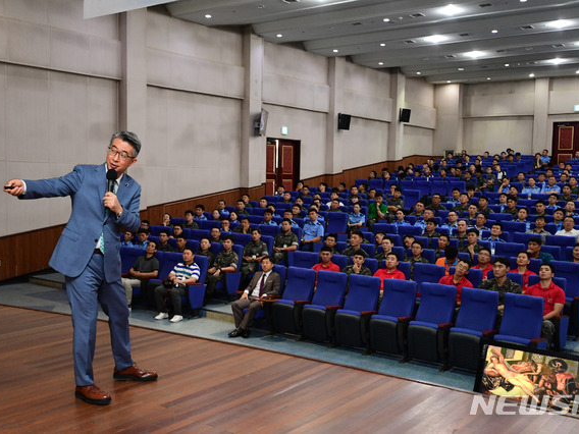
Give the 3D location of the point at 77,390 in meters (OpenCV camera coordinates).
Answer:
(-1.03, 0.85, 2.86)

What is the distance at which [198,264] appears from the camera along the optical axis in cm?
728

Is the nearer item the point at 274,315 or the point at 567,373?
the point at 567,373

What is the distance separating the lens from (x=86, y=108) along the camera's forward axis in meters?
10.0

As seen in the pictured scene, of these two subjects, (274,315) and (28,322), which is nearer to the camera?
(28,322)

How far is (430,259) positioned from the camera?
695cm

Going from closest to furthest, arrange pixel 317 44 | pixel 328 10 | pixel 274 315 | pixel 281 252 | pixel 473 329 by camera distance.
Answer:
1. pixel 473 329
2. pixel 274 315
3. pixel 281 252
4. pixel 328 10
5. pixel 317 44

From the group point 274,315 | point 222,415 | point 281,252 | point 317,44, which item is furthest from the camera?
point 317,44

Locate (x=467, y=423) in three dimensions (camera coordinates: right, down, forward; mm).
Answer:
(848, 984, 2779)

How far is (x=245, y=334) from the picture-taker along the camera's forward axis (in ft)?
20.7

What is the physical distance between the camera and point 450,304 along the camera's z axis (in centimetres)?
541

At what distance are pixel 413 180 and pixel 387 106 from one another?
17.4ft

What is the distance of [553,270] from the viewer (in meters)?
5.54

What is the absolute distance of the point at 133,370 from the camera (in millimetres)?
3118

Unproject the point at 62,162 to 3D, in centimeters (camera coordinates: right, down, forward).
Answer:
(-373, -90, 967)

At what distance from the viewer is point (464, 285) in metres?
5.71

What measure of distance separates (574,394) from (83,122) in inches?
339

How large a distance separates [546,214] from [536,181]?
4.31 meters

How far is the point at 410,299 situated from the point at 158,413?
3388mm

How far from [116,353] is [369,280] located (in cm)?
327

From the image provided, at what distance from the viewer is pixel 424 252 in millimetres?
7055

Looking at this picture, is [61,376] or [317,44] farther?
[317,44]

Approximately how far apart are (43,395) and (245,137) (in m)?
10.3
